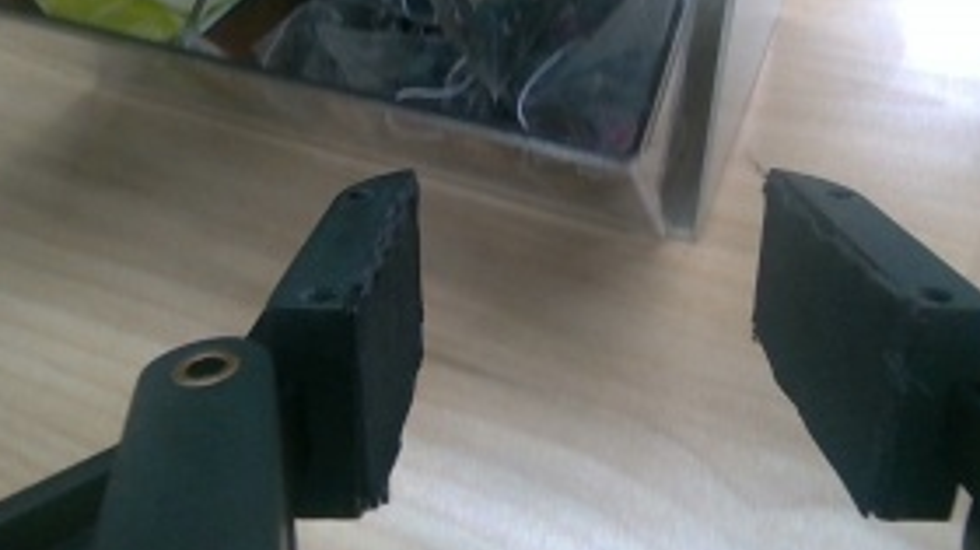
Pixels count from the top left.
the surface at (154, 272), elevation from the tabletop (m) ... 0.000
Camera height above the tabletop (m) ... 0.190
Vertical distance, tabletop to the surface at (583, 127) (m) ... 0.062
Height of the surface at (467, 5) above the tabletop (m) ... 0.081
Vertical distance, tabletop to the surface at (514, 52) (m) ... 0.071
